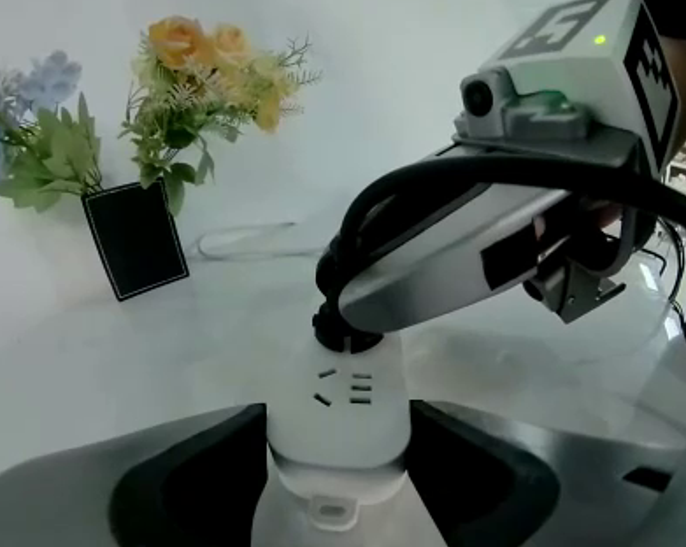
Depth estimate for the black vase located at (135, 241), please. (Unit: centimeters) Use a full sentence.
In this image, the depth of the black vase located at (135, 241) is roughly 24.2 centimetres.

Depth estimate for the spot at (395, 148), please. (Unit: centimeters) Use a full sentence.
In this image, the depth of the spot at (395, 148) is roughly 66.1 centimetres.

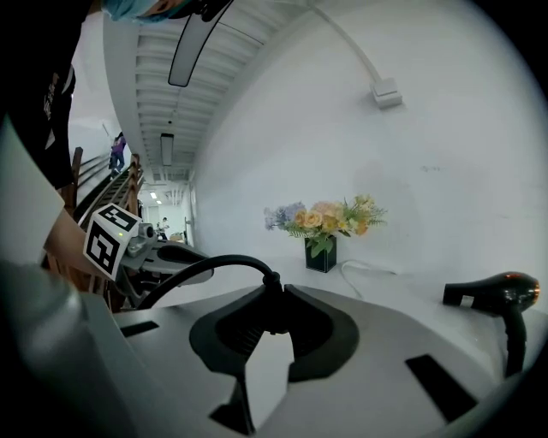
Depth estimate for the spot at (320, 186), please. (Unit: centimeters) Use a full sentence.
In this image, the depth of the spot at (320, 186) is roughly 51.0 centimetres.

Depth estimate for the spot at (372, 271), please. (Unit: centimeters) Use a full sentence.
In this image, the depth of the spot at (372, 271) is roughly 36.8 centimetres.

